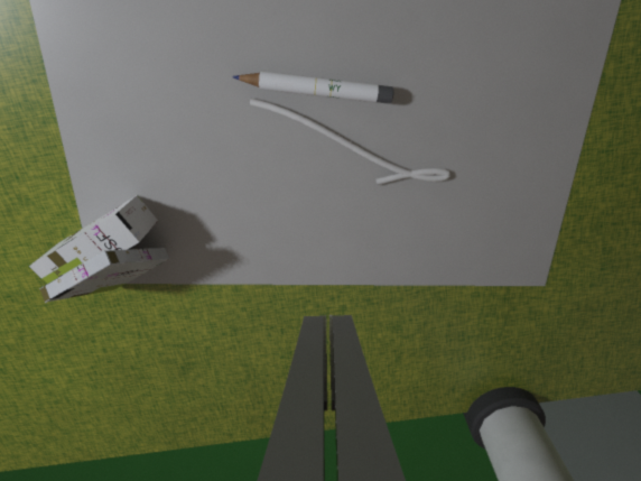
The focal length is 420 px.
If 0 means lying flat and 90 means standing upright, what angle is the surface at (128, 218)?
Around 90 deg.
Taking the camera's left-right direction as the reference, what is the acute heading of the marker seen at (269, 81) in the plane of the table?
Around 6 deg.
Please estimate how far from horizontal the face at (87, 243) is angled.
Around 0 deg.
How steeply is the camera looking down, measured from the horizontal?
Around 64 deg.
